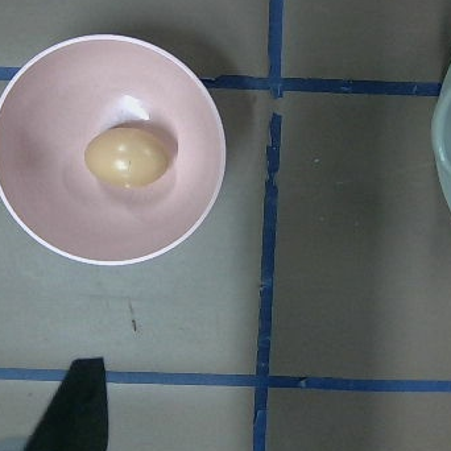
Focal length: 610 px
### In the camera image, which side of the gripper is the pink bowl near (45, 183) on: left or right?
left

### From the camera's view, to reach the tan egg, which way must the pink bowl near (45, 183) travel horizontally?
right

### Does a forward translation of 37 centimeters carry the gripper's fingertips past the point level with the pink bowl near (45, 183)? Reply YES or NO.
YES

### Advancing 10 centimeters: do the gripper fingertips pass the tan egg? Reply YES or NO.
NO

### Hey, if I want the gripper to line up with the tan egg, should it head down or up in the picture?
up

